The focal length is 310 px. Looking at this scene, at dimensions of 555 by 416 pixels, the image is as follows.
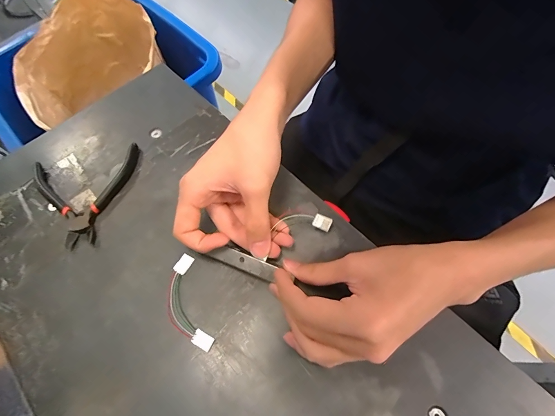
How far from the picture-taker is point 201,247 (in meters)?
0.263

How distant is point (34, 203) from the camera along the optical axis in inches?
13.04

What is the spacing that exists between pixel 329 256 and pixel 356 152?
0.191m

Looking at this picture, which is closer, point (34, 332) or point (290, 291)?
point (290, 291)

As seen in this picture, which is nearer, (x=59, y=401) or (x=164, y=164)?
(x=59, y=401)

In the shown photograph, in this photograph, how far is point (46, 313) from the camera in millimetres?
275

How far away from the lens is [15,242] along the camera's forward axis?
12.29 inches

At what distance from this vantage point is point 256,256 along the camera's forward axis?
0.272m

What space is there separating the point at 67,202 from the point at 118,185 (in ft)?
0.196

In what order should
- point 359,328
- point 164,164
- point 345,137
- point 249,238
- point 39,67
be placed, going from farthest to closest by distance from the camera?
point 39,67
point 345,137
point 164,164
point 249,238
point 359,328

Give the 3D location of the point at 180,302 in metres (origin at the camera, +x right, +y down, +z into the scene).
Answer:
(-0.086, 0.084, 0.278)

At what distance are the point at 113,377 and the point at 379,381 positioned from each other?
0.696 feet

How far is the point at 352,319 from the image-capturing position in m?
0.201

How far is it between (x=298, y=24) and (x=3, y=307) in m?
0.400

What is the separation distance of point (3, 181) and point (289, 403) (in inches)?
14.94

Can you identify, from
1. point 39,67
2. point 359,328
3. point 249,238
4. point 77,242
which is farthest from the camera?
point 39,67

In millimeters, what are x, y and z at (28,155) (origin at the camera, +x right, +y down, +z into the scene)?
(-285, -61, 358)

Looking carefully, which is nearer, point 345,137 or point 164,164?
point 164,164

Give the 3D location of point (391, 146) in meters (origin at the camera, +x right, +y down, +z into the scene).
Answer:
(0.144, -0.078, 0.395)

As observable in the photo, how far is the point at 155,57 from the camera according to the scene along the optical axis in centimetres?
65.6

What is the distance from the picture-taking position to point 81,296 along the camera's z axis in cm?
28.0

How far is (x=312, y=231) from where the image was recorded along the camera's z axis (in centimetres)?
30.2

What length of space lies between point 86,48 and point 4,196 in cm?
66.5
